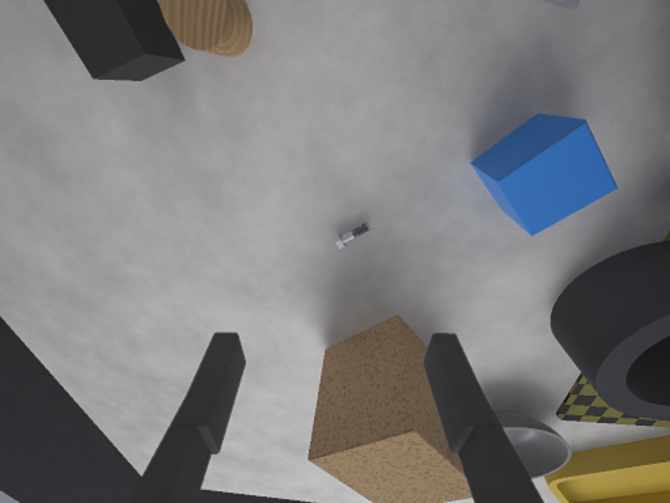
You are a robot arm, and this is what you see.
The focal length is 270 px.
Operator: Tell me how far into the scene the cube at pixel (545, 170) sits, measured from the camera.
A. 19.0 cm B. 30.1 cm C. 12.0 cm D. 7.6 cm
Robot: C.
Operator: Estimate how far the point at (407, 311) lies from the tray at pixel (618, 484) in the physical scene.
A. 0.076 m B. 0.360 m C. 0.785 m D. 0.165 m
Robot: B.
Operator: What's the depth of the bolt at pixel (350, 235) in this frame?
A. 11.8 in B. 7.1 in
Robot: B.
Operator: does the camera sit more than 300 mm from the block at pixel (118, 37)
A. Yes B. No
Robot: B.
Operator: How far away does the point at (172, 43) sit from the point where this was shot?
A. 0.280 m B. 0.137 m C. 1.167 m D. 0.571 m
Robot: B.
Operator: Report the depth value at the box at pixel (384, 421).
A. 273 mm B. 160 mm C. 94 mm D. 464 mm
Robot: B.
